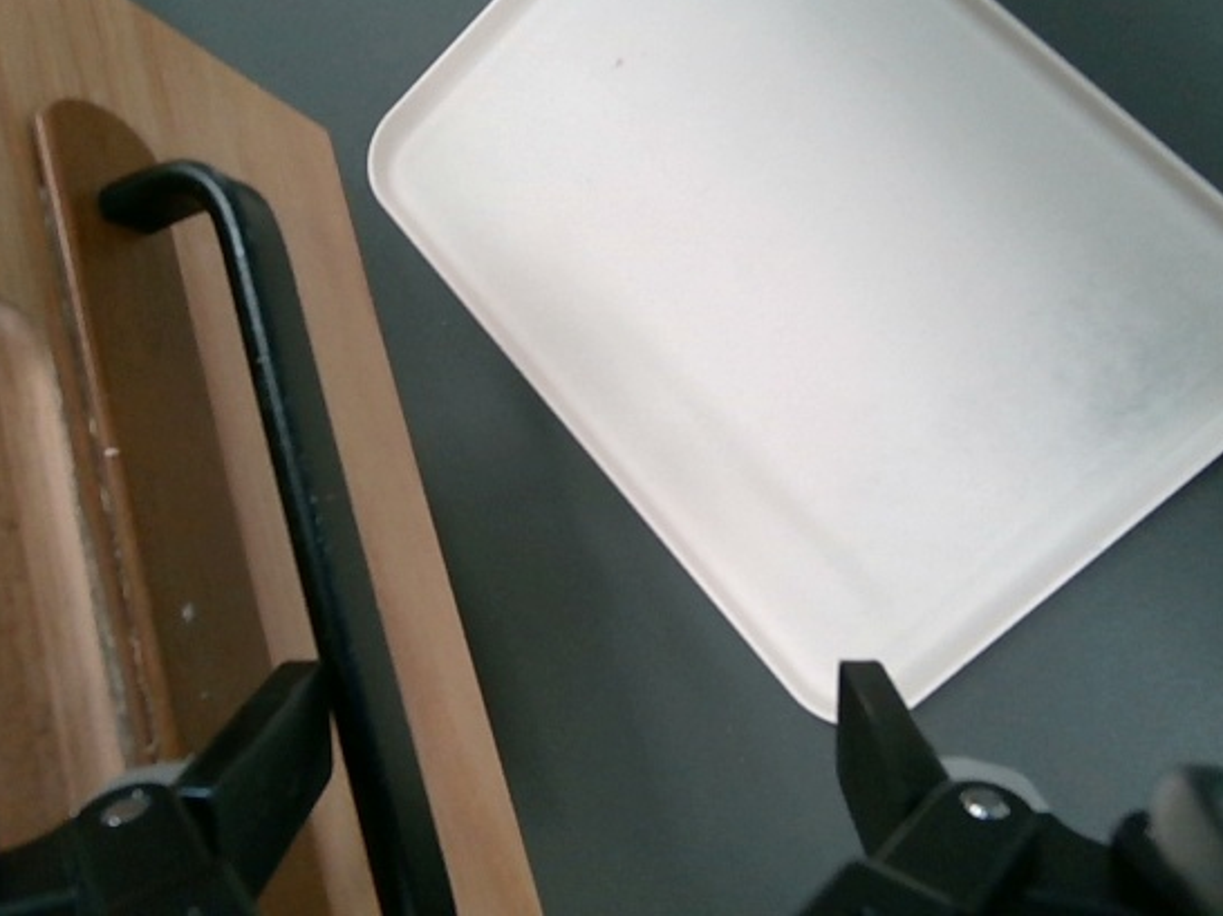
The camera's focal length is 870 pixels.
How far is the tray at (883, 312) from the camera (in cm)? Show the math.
Actual size: about 27.5 cm
Edges: (583, 442), (1047, 51)
Size in pixels = sqrt((1047 - 583)^2 + (442 - 51)^2) = 607 px
Depth = focal length * actual size / size in pixels = 870 * 27.5 / 607 = 39.4 cm
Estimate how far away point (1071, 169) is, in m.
0.372
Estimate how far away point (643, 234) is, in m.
0.422
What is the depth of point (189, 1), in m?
0.506
